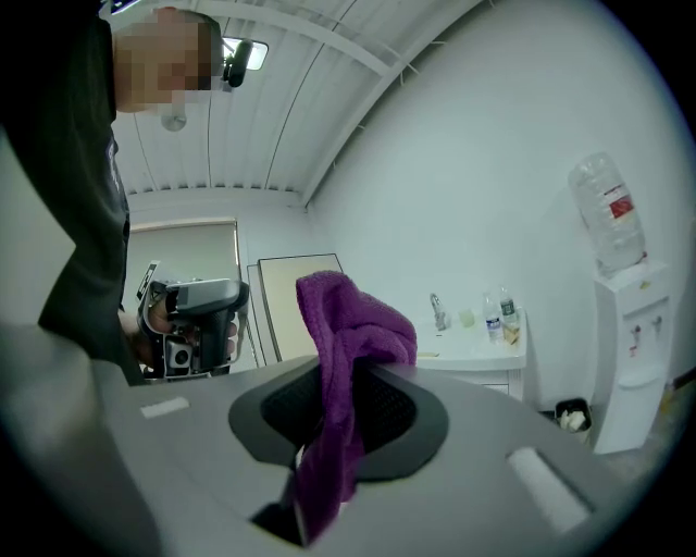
Can you tell how far the cloth near 349,326 is from the camera? Use a full sentence.
Answer:
From where the picture was taken, the cloth near 349,326 is about 0.09 metres away.
Can you tell how far point 285,186 is from the camera? Use a full sentence.
Answer:
From where the picture was taken, point 285,186 is about 2.10 metres away.
Can you tell how far point 296,185 is from the camera? Use a full sentence.
Answer:
From where the picture was taken, point 296,185 is about 2.16 metres away.
Can you tell how far point 280,296 is from the camera? Use a full sentence.
Answer:
From where the picture was taken, point 280,296 is about 1.46 metres away.
Can you tell how far point 380,146 is from the camera? Use a full sentence.
Answer:
From where the picture was taken, point 380,146 is about 1.28 metres away.
Can you tell how far point 324,358 is from the camera? Use a full sentence.
Answer:
From where the picture was taken, point 324,358 is about 0.09 metres away.
